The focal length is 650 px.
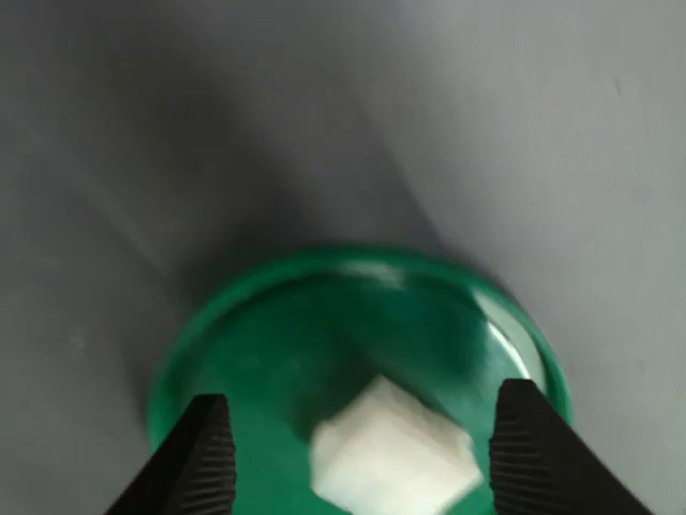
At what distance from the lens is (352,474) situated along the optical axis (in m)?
0.132

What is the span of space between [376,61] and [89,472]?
113mm

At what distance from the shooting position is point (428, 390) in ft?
0.438

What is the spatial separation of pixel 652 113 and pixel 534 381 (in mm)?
56

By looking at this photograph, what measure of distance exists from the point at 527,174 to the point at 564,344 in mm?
38

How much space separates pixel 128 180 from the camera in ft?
0.389

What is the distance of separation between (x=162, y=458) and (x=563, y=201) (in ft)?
0.306

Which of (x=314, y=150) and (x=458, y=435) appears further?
(x=458, y=435)

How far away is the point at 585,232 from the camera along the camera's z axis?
12.1 centimetres

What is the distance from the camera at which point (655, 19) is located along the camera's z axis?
0.104m

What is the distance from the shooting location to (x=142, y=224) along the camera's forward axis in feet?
0.402

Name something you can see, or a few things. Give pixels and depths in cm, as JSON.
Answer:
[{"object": "white terminal", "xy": [391, 451], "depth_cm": 12.9}]

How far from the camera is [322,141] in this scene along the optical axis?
0.374ft

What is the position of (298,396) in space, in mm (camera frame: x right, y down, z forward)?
(-9, 29, 135)

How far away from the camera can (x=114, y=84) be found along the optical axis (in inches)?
4.35

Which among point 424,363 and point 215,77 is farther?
point 424,363

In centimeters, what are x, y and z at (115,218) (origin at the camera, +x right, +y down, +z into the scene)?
(-4.3, -0.7, 12.2)
